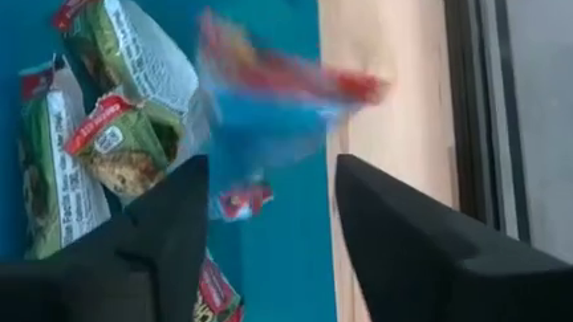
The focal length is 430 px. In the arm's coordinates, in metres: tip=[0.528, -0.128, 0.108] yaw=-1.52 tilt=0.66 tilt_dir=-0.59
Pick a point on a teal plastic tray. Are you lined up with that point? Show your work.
Teal plastic tray: pixel (273, 15)
Spot straight below the gripper: (152, 167)
Gap right in the picture ≈ 0.047 m
Gap up in the picture ≈ 0.072 m
Picture right, in the arm's axes = (cos(yaw), sin(yaw)) = (cos(-1.52), sin(-1.52)) = (0.051, -0.999)
Picture up, in the arm's axes = (-sin(yaw), cos(yaw)) = (0.999, 0.051)
Move = gap right × picture right + gap up × picture up = 0.047 × (0.051, -0.999) + 0.072 × (0.999, 0.051) = (0.074, -0.043) m
Goal = tip + move = (0.528, -0.128) + (0.074, -0.043) = (0.602, -0.171) m
Distance to move = √(0.074² + (-0.043)²) = 0.086 m
Lined up (within 0.02 m)? 0.086 ≥ 0.02, so no
